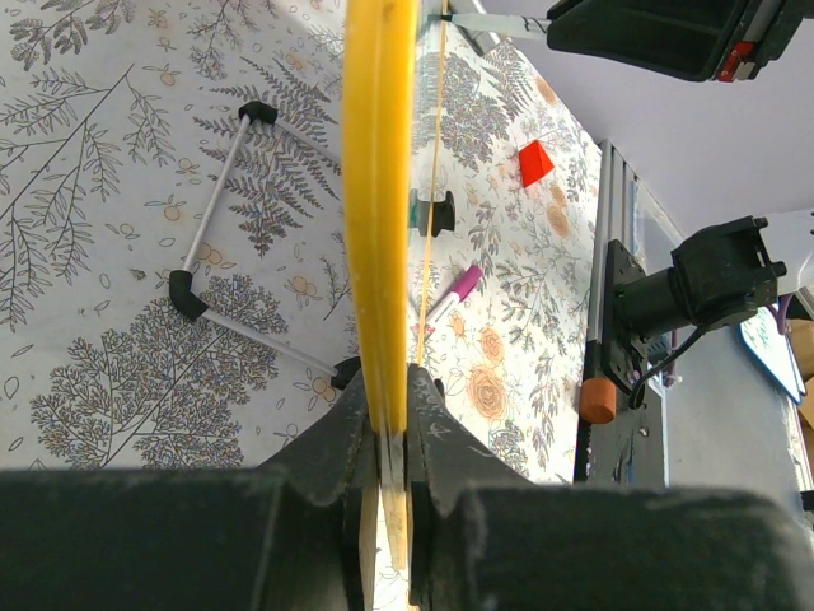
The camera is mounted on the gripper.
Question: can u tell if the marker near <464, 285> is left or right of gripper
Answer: My answer: right.

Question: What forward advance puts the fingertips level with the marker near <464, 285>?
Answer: That'd be 201 mm.

